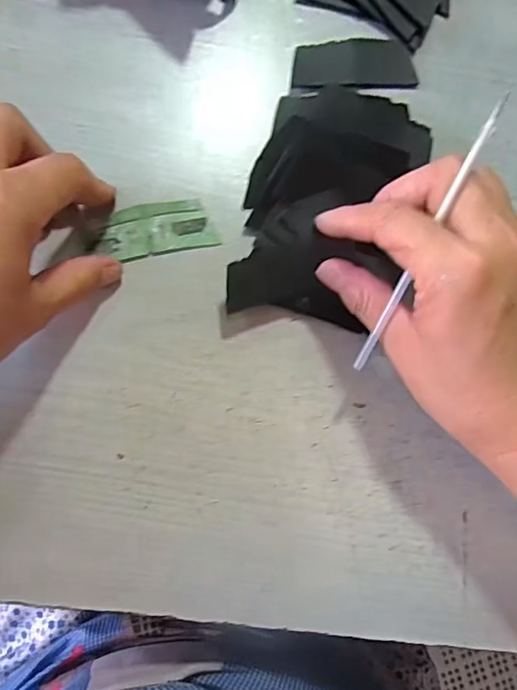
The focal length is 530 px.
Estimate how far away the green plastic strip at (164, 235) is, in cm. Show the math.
Edges: (92, 250), (214, 227)
True size across the line of sight: about 6.7 cm
Size in pixels = sqrt((214 - 92)^2 + (250 - 227)^2) = 124 px
Depth = focal length * true size / size in pixels = 530 * 6.7 / 124 = 28.6 cm
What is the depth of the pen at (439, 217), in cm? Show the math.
Edges: (508, 93), (356, 370)
True size across the line of sight: about 14.4 cm
Size in pixels = sqrt((508 - 356)^2 + (370 - 93)^2) = 316 px
Depth = focal length * true size / size in pixels = 530 * 14.4 / 316 = 24.2 cm
